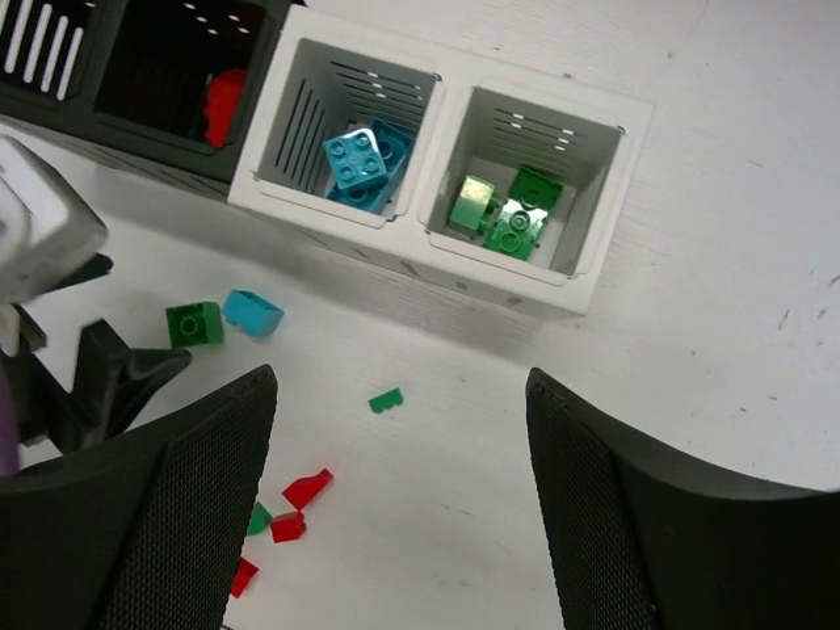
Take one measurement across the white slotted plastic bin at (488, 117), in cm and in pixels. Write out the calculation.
Physical size ≈ 18.6 cm
Opposite edges: (257, 106), (617, 217)
Size in pixels = √((617 - 257)² + (217 - 106)²) = 377 px
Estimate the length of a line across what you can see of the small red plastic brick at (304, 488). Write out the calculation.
Physical size ≈ 3.3 cm
Opposite edges: (291, 502), (325, 469)
Size in pixels = √((325 - 291)² + (502 - 469)²) = 47 px
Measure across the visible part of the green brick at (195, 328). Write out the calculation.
Physical size ≈ 3.1 cm
Opposite edges: (192, 303), (198, 345)
Size in pixels = √((198 - 192)² + (345 - 303)²) = 42 px
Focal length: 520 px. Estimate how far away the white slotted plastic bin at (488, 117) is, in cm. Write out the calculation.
Depth = focal length × physical size / size in pixels = 520 × 18.6 / 377 = 25.7 cm
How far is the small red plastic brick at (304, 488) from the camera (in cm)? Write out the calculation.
Depth = focal length × physical size / size in pixels = 520 × 3.3 / 47 = 36.5 cm
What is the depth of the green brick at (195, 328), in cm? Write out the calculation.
Depth = focal length × physical size / size in pixels = 520 × 3.1 / 42 = 38.4 cm
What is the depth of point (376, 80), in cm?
27.8
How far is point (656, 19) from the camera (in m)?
0.36
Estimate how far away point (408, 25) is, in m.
0.38
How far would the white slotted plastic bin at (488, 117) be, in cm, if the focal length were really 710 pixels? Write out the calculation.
Depth = focal length × physical size / size in pixels = 710 × 18.6 / 377 = 35.0 cm
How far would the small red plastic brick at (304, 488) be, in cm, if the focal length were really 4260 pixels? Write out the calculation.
Depth = focal length × physical size / size in pixels = 4260 × 3.3 / 47 = 299.1 cm
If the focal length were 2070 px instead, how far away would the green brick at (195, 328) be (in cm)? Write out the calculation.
Depth = focal length × physical size / size in pixels = 2070 × 3.1 / 42 = 152.8 cm
